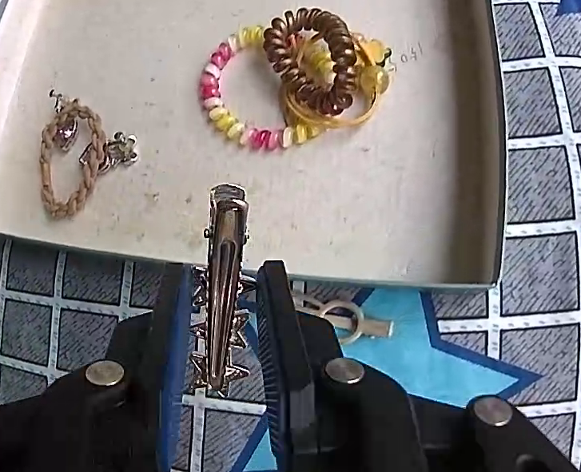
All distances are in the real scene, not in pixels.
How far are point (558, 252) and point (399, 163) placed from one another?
83 millimetres

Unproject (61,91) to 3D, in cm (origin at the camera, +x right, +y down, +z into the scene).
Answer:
(-13.6, -8.4, 26.2)

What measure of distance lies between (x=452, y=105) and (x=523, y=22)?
6.3cm

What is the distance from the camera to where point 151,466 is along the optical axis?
64 millimetres

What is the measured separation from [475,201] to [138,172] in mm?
162

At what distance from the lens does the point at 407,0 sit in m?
0.224

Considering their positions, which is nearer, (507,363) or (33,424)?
(33,424)

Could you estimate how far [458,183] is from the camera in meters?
0.205

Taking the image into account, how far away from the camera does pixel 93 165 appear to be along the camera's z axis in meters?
0.238

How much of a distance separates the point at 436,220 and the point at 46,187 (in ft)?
0.665

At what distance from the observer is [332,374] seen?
3.11 inches

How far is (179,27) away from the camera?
25.0 centimetres

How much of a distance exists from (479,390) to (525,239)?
0.066 m

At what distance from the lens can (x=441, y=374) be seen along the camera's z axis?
0.197m

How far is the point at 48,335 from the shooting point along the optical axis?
23.8 cm

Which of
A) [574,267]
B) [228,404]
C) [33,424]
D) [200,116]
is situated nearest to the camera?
[33,424]

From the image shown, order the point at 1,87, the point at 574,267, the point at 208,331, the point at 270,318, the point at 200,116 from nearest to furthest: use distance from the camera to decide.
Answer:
1. the point at 270,318
2. the point at 208,331
3. the point at 574,267
4. the point at 200,116
5. the point at 1,87

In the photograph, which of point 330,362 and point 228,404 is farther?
point 228,404

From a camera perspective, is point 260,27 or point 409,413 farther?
point 260,27

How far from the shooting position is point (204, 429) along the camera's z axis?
213 mm

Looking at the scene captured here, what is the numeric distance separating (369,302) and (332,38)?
11.5cm

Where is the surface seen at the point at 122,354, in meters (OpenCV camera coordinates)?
(-0.029, 0.022, 0.083)

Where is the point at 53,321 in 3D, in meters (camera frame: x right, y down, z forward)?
(-0.124, 0.049, 0.239)
